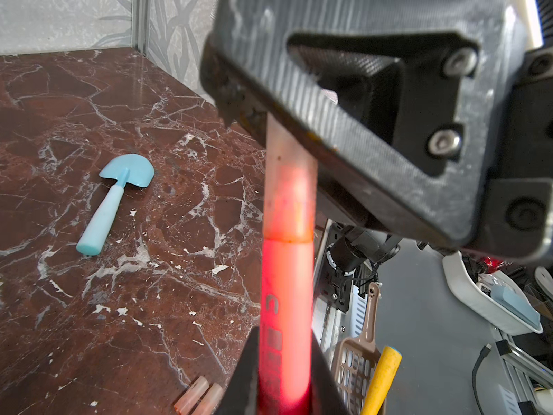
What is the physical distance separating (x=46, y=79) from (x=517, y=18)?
2.225 ft

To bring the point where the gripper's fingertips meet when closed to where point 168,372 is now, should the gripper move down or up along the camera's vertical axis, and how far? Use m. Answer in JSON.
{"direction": "down", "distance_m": 0.127}

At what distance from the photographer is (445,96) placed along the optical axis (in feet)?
0.207

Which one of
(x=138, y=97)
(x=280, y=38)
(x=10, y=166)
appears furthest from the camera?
(x=138, y=97)

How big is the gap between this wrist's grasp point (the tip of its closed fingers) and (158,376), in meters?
0.253

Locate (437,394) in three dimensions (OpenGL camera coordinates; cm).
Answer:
(28.5, -30.9, -40.3)

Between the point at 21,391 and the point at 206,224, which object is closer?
the point at 21,391

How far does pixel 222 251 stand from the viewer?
39.7cm

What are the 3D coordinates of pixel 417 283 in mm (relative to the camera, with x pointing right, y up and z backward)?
(353, -178, -573)

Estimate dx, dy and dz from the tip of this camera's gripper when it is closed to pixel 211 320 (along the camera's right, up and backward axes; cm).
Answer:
(-9.1, -9.5, -23.0)

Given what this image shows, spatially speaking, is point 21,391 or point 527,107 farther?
point 21,391

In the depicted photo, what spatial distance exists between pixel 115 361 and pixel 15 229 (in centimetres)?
19.8

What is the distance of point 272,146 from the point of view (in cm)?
6.1

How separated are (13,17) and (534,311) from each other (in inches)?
51.67

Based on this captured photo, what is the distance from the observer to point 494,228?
60 millimetres

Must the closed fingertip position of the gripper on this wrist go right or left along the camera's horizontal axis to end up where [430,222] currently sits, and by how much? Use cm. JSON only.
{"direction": "right", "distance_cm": 3.9}

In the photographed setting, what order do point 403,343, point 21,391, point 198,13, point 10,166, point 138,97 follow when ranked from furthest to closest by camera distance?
point 198,13 → point 138,97 → point 403,343 → point 10,166 → point 21,391

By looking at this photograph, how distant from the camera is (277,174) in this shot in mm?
60

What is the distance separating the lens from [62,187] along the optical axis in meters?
0.350

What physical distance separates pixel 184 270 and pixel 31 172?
254 mm

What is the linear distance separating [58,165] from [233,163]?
30.5 centimetres

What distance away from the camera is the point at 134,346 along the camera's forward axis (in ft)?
0.897

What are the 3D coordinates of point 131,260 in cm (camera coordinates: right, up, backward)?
(-20.0, -6.9, -32.8)

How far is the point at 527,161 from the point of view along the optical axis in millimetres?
61

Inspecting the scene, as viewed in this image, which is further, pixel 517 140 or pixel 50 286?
pixel 50 286

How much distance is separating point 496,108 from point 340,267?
0.421 m

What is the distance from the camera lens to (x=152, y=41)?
71.6 centimetres
